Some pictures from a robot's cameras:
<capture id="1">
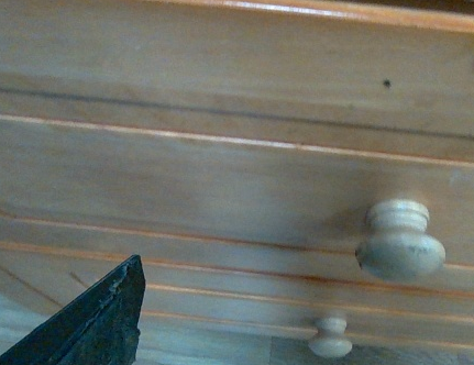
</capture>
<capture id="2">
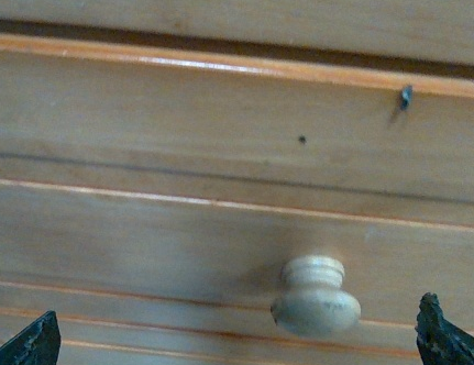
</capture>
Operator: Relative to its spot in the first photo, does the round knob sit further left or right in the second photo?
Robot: Left.
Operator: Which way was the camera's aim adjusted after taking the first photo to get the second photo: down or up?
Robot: Up.
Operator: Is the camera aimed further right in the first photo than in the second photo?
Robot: No.
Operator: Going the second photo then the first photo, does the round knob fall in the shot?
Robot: No.
